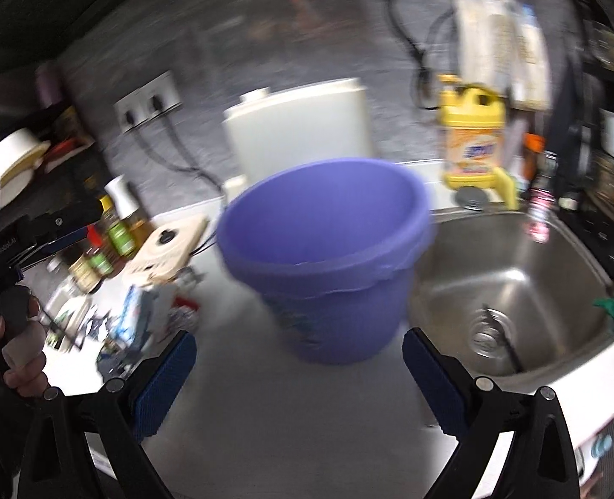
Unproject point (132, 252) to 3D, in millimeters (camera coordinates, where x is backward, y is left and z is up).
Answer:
(-588, 463, -4)

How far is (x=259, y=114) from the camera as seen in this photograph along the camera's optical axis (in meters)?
0.283

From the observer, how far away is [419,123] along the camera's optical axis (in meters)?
0.476

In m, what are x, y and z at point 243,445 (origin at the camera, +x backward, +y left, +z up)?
(-0.208, 0.064, -0.201)

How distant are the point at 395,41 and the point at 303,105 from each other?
31.6 cm

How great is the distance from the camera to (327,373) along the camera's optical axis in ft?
0.861

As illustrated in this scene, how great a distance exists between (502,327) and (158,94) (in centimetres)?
86.4

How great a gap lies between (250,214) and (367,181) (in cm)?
13.4

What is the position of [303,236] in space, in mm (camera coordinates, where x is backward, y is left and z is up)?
(-331, 5, 16)

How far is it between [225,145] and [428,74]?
453 mm

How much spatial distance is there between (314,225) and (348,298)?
0.163m

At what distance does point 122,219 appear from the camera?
1.822 ft

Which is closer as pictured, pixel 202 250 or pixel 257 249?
pixel 257 249

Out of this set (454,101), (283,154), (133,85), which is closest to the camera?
(283,154)

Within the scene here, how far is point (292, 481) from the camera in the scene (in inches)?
6.75

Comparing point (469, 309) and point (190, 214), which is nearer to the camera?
point (469, 309)

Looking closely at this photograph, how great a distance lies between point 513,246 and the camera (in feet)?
1.407

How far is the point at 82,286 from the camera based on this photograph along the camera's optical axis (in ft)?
1.592

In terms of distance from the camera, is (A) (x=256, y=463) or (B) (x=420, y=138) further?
(B) (x=420, y=138)

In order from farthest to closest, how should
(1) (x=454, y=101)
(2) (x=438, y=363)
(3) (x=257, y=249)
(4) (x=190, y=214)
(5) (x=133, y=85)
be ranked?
(4) (x=190, y=214), (5) (x=133, y=85), (1) (x=454, y=101), (3) (x=257, y=249), (2) (x=438, y=363)

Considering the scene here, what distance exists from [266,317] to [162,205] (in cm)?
48.4

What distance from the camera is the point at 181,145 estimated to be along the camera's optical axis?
1.723 ft

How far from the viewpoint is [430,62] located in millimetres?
387
